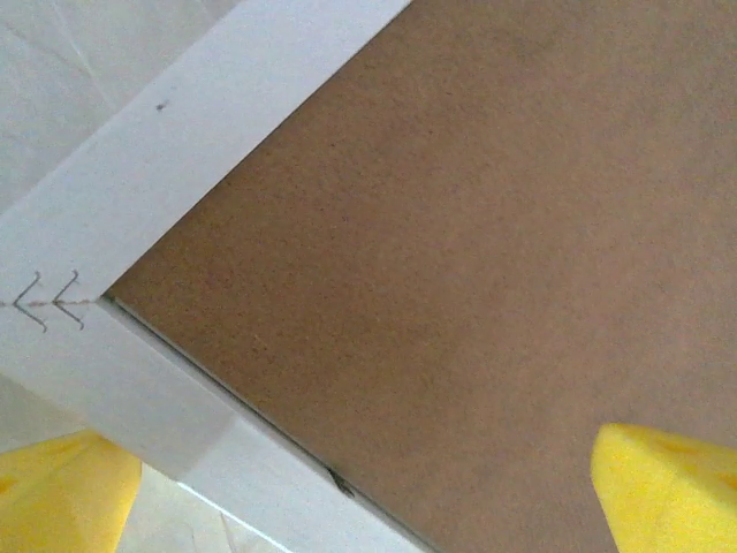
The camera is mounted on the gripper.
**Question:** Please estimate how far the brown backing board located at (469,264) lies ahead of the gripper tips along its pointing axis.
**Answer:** 4.7 centimeters

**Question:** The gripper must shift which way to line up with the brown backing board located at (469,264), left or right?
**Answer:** Right

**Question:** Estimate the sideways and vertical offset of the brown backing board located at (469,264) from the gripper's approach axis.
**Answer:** Right by 2.9 centimeters, up by 2.0 centimeters

